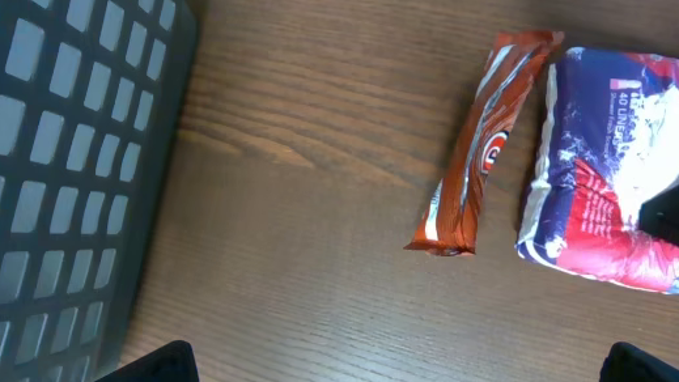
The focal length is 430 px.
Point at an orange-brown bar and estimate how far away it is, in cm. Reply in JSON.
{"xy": [444, 236], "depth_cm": 26.8}
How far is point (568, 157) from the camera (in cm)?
24.8
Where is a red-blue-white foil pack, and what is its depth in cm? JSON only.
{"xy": [650, 114], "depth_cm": 24.2}
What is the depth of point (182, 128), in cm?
34.5
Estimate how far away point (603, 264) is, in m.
0.25
